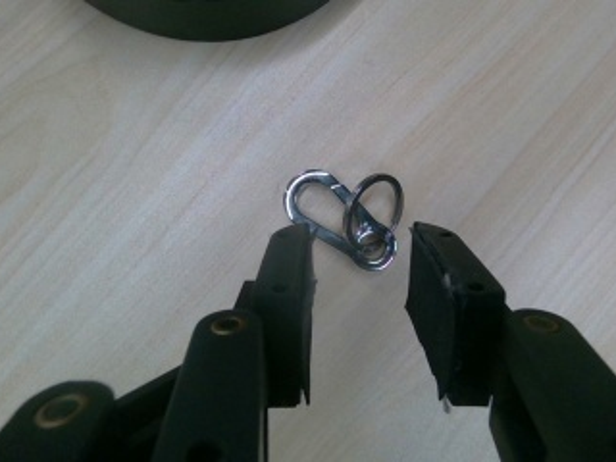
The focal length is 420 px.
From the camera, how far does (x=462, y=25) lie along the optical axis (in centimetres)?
16.8

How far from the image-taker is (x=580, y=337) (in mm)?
66

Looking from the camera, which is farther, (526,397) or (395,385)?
(395,385)

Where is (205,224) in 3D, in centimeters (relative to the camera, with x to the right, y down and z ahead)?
(-3.9, -0.3, 16.1)

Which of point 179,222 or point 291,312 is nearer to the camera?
point 291,312

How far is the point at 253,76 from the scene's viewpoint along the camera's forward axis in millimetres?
162

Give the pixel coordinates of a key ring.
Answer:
(347, 218)

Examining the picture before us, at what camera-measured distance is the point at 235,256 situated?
0.530 feet

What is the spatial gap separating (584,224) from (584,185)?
1.6cm

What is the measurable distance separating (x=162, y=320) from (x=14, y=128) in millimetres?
89

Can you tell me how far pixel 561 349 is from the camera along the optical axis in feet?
0.208

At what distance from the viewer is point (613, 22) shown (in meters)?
0.172

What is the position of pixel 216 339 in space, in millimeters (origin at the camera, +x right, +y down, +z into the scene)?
(-15, 18, 68)

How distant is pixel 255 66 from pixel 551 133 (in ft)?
0.408

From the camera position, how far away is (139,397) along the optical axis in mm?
65

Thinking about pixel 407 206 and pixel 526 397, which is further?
pixel 407 206

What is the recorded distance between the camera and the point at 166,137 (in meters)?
0.160

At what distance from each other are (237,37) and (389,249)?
0.100 meters
